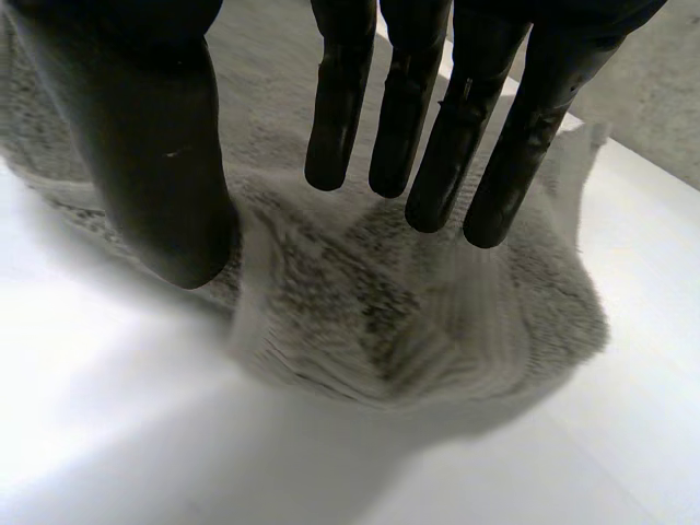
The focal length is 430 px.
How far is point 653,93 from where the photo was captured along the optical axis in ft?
1.80

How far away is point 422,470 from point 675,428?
12.4 centimetres

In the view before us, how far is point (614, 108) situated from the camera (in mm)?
583

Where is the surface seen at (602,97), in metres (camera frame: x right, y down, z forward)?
(0.353, -0.222, 0.590)

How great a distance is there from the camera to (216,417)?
134 millimetres

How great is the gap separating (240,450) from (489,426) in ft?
0.29

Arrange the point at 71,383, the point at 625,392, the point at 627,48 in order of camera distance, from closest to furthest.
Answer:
1. the point at 71,383
2. the point at 625,392
3. the point at 627,48

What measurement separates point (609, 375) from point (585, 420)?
0.03m

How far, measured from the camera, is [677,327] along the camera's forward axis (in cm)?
24.1

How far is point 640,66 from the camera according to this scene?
551 mm

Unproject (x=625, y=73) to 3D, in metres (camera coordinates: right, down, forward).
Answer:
(0.369, -0.245, 0.564)

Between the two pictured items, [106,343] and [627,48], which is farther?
[627,48]

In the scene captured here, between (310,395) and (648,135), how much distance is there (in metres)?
0.62

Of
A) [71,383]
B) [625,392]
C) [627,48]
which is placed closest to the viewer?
[71,383]

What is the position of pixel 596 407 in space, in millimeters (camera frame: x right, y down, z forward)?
(104, 62, 178)

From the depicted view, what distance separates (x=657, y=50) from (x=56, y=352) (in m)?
0.69

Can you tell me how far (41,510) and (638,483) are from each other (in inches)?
7.68

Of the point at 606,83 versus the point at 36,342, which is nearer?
the point at 36,342

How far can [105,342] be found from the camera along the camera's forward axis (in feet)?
0.46

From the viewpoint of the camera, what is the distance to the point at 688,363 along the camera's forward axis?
216 millimetres

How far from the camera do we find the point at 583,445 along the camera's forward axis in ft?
0.53

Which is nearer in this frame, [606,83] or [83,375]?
[83,375]

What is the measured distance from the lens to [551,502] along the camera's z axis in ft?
0.47
